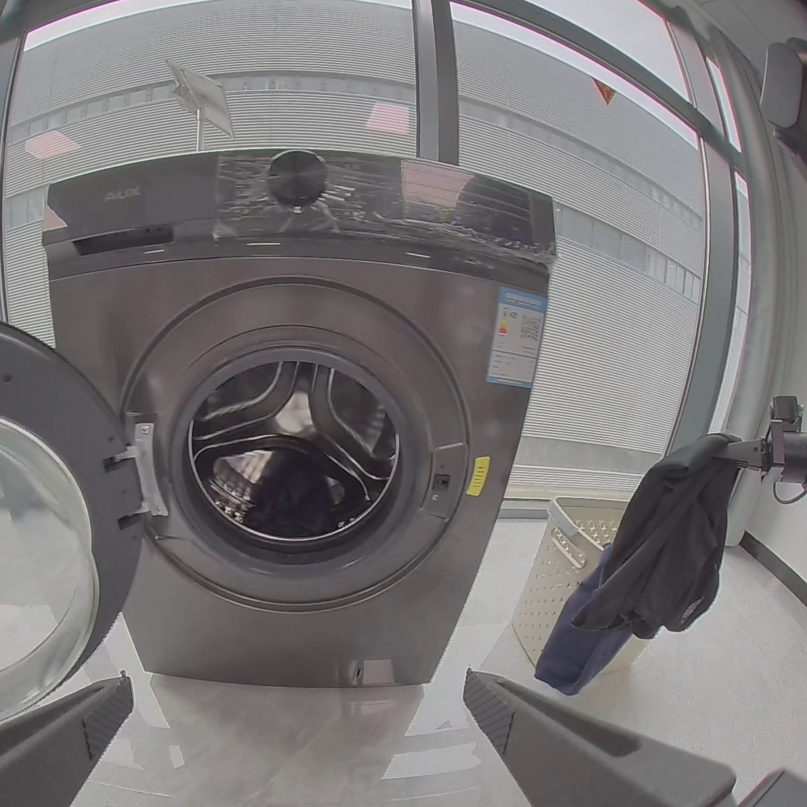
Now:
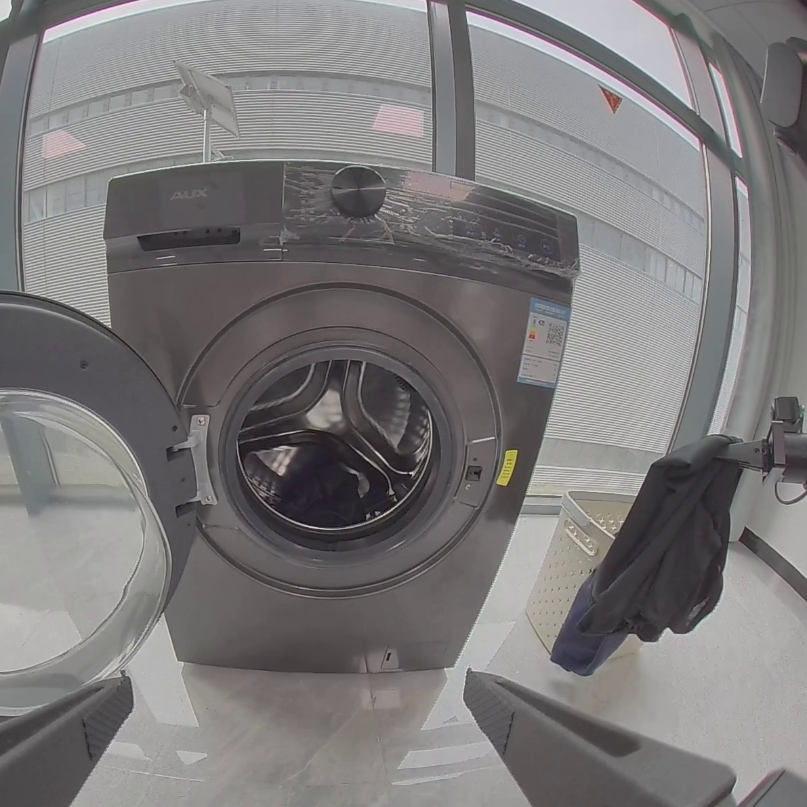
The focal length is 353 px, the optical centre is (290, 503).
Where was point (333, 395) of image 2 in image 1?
[302, 397]
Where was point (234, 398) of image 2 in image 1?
[177, 404]
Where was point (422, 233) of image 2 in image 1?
[371, 219]
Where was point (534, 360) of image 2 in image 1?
[506, 357]
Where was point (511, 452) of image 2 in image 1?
[483, 459]
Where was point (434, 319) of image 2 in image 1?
[390, 314]
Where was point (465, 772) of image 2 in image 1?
[439, 793]
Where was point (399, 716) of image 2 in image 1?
[369, 734]
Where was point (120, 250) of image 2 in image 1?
[59, 255]
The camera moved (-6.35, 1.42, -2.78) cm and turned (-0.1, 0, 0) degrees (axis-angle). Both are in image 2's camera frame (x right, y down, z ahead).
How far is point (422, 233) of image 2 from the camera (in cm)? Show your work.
Match in image 1: (371, 219)
Lens distortion: too large to triangulate
Depth ≈ 31.2 cm
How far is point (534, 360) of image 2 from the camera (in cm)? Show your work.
Match in image 1: (506, 357)
Lens distortion: too large to triangulate
Depth ≈ 37.9 cm
